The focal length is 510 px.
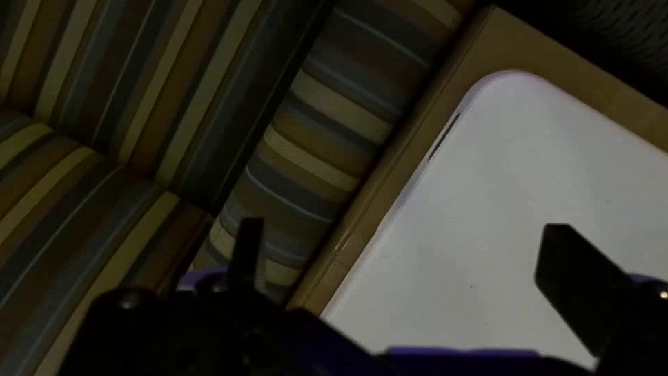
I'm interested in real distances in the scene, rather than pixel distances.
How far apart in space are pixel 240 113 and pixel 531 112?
431 millimetres

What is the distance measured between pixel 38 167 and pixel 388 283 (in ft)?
1.61

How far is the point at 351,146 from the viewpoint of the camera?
22.55 inches

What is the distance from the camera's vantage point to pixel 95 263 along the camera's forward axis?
2.044 feet

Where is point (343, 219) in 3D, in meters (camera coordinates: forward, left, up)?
(0.605, -0.011, -0.037)

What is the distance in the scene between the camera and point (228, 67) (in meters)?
0.75

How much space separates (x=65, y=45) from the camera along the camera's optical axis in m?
0.75

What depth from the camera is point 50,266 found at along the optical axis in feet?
1.97

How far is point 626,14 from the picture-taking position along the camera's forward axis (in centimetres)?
52.9

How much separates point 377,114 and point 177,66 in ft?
1.16

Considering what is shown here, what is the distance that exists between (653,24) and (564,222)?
0.22 meters

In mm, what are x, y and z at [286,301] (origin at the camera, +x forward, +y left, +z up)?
(624, 60, -140)

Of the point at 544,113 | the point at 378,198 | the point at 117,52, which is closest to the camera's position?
the point at 544,113

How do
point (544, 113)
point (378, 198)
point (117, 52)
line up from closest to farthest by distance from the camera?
point (544, 113)
point (378, 198)
point (117, 52)

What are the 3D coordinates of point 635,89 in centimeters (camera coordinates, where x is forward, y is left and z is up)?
(58.4, -34.0, 11.1)

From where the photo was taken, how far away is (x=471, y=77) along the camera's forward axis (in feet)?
1.71

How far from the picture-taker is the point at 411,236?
0.53 meters

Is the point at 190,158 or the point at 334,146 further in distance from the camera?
the point at 190,158

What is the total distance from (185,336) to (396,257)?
1.433 ft

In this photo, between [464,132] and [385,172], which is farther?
[385,172]

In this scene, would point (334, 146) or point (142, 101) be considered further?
point (142, 101)

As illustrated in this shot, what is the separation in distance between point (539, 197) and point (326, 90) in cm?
24.9

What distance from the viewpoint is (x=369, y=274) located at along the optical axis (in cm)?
54.1
